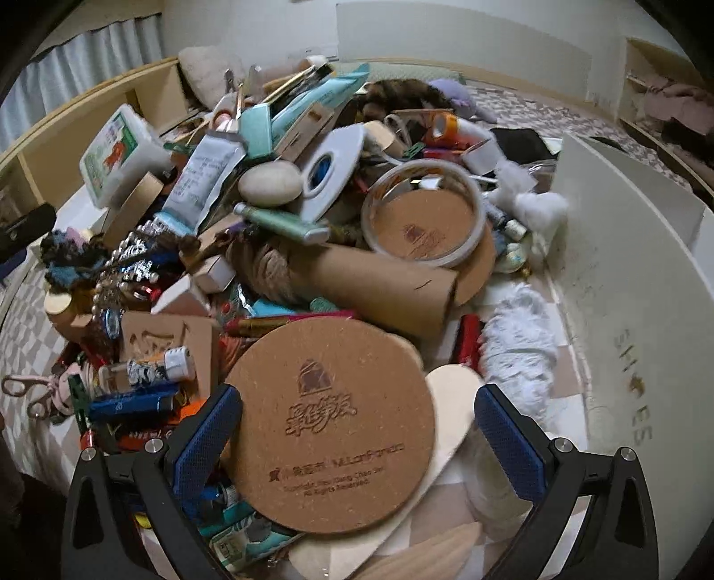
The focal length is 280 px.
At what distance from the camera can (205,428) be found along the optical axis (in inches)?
3.00

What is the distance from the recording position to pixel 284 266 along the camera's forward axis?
0.563 ft

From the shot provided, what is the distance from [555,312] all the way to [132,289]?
0.318 meters

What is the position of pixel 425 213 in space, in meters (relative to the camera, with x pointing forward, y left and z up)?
(0.189, -0.048, 0.069)

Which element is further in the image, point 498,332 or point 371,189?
point 371,189

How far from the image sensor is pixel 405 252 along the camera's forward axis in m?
0.187

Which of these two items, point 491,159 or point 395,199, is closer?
point 395,199

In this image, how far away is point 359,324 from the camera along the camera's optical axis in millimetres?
126

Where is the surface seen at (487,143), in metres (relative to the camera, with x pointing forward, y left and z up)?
(0.226, -0.132, 0.170)

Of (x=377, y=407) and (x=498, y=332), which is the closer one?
(x=377, y=407)

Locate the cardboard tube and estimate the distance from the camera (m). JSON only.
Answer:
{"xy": [379, 286], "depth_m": 0.149}

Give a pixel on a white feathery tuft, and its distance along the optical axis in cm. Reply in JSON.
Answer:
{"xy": [520, 339], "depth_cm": 12.1}

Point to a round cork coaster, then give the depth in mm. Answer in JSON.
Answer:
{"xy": [333, 424], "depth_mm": 103}

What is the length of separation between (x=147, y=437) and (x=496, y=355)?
20.2cm

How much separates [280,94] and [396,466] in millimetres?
300

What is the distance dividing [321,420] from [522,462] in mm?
77

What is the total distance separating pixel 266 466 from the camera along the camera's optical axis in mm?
94

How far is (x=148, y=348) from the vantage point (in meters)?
0.133

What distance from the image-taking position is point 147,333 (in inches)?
5.34

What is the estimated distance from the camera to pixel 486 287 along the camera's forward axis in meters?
0.190
